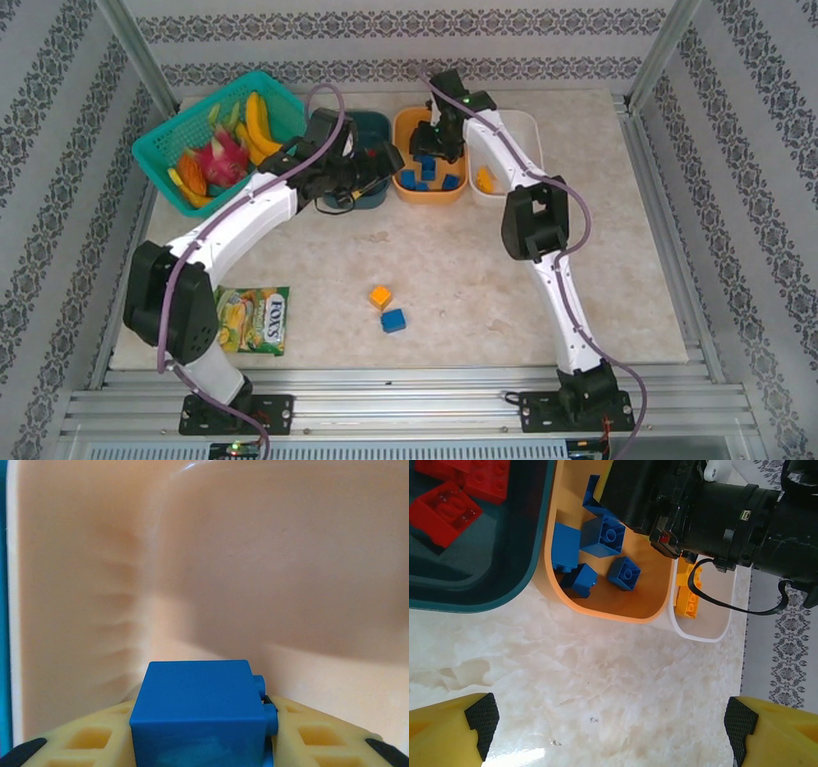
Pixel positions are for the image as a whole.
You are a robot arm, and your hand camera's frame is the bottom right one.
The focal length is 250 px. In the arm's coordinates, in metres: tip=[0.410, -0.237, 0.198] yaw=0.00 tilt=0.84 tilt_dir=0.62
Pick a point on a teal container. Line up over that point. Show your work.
Teal container: at (485, 556)
Spot straight below the gripper: (477, 650)
Offset right in the image ≈ 0.005 m
Offset up in the image ≈ 0.085 m
Image right, in the arm's axes = (cos(yaw), sin(yaw)) = (cos(0.00), sin(0.00)) = (1.000, 0.000)
Image up, in the arm's axes = (-sin(yaw), cos(yaw)) = (0.000, 1.000)
Move = offset right × image right + offset up × image up = 0.005 × (1.000, 0.000) + 0.085 × (0.000, 1.000) = (0.005, 0.085) m
Target = tip + move = (0.410, -0.237) + (0.005, 0.085) = (0.415, -0.152) m
Distance to move = √(0.005² + 0.085²) = 0.085 m
Lined up before the move (within 0.02 m)? 0.085 ≥ 0.02, so no
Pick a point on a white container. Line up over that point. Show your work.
White container: at (710, 617)
Spot straight below the gripper: (477, 650)
Offset right in the image ≈ 0.337 m
Offset up in the image ≈ 0.030 m
Image right, in the arm's axes = (cos(yaw), sin(yaw)) = (cos(0.00), sin(0.00)) = (1.000, 0.000)
Image up, in the arm's axes = (-sin(yaw), cos(yaw)) = (0.000, 1.000)
Move = offset right × image right + offset up × image up = 0.337 × (1.000, 0.000) + 0.030 × (0.000, 1.000) = (0.337, 0.030) m
Target = tip + move = (0.410, -0.237) + (0.337, 0.030) = (0.747, -0.207) m
Distance to move = √(0.337² + 0.030²) = 0.338 m
Lined up before the move (within 0.02 m)? 0.338 ≥ 0.02, so no
